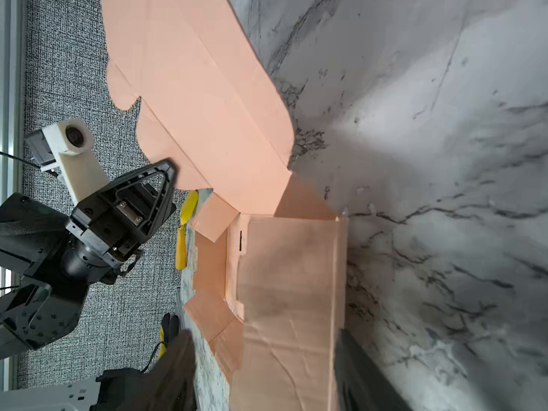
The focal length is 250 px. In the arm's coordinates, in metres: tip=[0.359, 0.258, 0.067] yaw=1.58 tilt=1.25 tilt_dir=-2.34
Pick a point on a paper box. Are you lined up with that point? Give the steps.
Paper box: at (214, 122)
Going straight down, the gripper lands at: (307, 343)
Offset right in the picture ~ -0.046 m
Offset up in the picture ~ 0.110 m
Picture right, in the arm's axes = (cos(yaw), sin(yaw)) = (cos(1.58), sin(1.58)) = (-0.009, 1.000)
Picture up, in the arm's axes = (-sin(yaw), cos(yaw)) = (-1.000, -0.009)
Move = offset right * picture right + offset up * picture up = -0.046 * (-0.009, 1.000) + 0.110 * (-1.000, -0.009) = (-0.110, -0.047) m
New position = tip + move = (0.359, 0.258) + (-0.110, -0.047) = (0.249, 0.211) m
Distance to move = sqrt((-0.110)**2 + (-0.047)**2) = 0.120 m
Lined up (within 0.02 m)? 0.120 >= 0.02, so no
